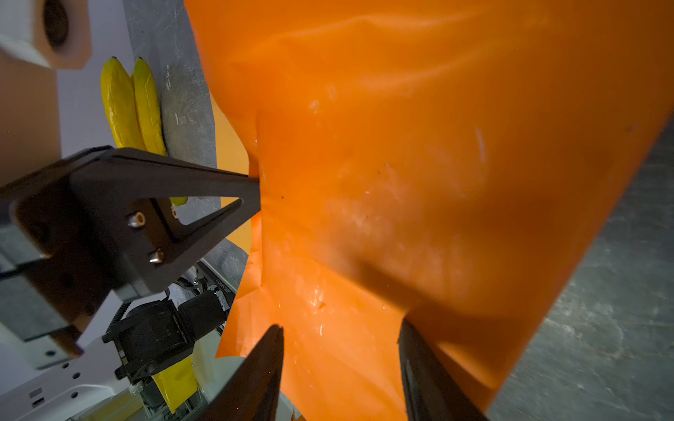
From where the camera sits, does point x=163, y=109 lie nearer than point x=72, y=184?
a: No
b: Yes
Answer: a
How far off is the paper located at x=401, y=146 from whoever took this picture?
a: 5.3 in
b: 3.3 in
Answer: b
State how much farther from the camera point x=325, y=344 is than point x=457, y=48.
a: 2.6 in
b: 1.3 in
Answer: a
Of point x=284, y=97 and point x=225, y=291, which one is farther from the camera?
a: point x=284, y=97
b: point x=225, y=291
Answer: b
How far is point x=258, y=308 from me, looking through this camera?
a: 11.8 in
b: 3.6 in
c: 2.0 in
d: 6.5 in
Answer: d
